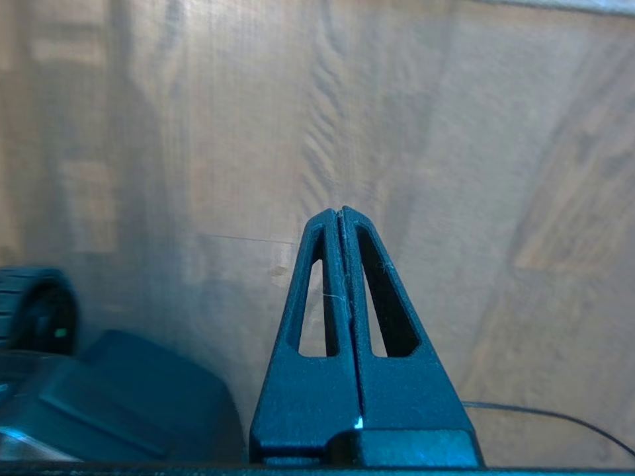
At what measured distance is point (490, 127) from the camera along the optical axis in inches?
17.12

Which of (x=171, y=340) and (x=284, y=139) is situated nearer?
(x=284, y=139)

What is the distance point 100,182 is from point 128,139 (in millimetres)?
63

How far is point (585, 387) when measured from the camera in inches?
23.43

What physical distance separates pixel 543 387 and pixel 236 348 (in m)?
0.426

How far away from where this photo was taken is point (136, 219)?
48.8cm

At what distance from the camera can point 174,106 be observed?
16.97 inches

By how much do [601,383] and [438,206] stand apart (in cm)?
37.1

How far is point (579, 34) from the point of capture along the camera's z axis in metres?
0.397

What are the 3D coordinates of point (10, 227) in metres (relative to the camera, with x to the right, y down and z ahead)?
(-0.367, -0.013, 0.493)

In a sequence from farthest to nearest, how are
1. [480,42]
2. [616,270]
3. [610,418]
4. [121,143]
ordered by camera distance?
1. [610,418]
2. [616,270]
3. [121,143]
4. [480,42]

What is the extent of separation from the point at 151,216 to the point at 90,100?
0.447 ft

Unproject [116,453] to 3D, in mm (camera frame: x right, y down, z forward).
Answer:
(-166, 178, 342)

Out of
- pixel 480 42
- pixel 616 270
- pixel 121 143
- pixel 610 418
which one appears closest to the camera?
pixel 480 42

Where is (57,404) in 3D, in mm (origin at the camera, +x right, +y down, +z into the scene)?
(-205, 131, 324)

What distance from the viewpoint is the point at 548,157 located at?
44.8 centimetres

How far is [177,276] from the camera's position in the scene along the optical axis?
1.708 ft

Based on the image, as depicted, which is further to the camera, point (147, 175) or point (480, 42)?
point (147, 175)

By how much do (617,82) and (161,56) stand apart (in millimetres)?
442

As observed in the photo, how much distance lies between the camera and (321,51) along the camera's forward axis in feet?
1.334

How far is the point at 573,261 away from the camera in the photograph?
1.651 feet

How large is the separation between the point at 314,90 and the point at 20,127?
1.034ft
